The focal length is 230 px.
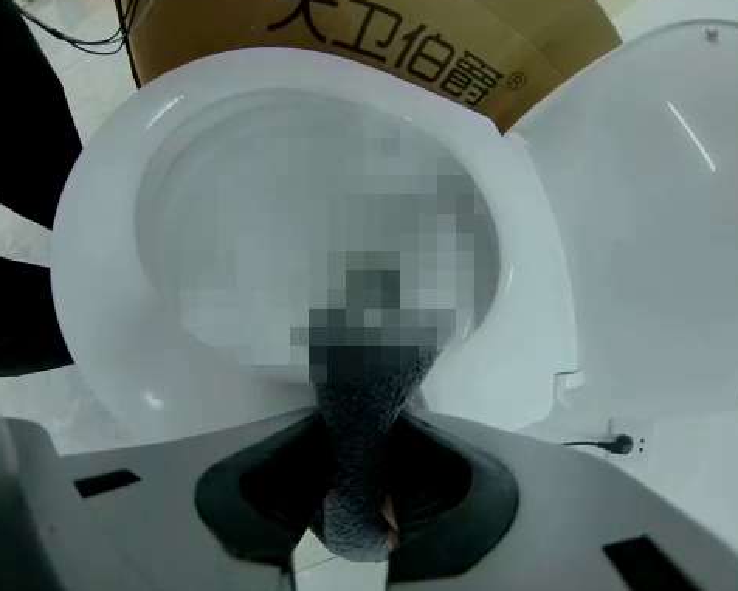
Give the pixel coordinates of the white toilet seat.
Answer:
(100,266)

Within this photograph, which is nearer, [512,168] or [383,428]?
[383,428]

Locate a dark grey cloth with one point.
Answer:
[368,383]

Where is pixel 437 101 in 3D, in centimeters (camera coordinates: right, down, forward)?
(8.3, -23.0, 22.4)

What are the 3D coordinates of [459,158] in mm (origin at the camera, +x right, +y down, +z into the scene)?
(96, -144, 217)

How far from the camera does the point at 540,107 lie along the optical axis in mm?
209

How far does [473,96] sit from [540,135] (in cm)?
15.6

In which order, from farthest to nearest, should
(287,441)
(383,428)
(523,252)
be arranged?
(523,252) > (383,428) > (287,441)

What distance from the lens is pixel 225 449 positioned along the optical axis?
5.9cm

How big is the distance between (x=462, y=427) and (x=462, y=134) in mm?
285

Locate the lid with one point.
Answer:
(706,214)

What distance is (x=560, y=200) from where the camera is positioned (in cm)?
21.0

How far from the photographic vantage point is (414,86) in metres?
0.21

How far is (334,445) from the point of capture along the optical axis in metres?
0.09

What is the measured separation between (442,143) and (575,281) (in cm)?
20.0

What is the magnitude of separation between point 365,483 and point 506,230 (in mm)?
233

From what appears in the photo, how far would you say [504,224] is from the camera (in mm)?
207

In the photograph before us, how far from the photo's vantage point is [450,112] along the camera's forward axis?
0.23 m

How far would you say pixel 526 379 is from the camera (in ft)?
0.57

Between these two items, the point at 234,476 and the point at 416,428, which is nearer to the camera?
the point at 234,476
